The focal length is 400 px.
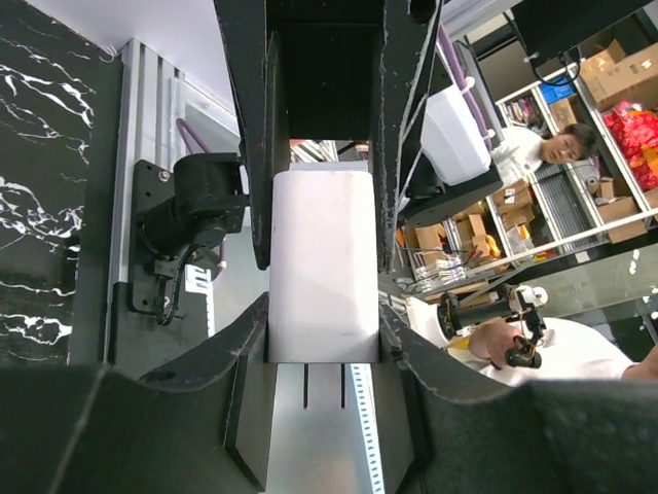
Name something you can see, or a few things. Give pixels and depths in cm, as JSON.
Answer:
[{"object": "plug", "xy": [321, 257], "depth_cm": 11.3}]

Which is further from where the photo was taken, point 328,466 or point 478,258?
point 478,258

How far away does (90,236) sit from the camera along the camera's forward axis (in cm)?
42.8

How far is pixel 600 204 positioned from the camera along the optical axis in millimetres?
3262

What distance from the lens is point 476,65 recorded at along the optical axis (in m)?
0.816

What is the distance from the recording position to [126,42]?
0.585 metres

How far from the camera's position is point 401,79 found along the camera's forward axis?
0.405ft

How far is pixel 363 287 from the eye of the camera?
0.112 m

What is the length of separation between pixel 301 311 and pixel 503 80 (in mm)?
4627

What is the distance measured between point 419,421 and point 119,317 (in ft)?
1.394

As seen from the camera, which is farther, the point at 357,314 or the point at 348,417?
the point at 348,417

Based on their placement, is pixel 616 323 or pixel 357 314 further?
pixel 616 323

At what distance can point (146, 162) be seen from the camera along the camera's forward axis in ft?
1.674

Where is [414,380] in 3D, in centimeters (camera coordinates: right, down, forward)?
(1.5, 2.4, 7.3)

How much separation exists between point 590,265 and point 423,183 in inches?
145.18

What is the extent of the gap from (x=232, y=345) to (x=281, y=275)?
0.028m

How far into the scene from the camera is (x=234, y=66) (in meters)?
0.125

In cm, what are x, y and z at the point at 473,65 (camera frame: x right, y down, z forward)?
(29.3, -38.0, 81.5)
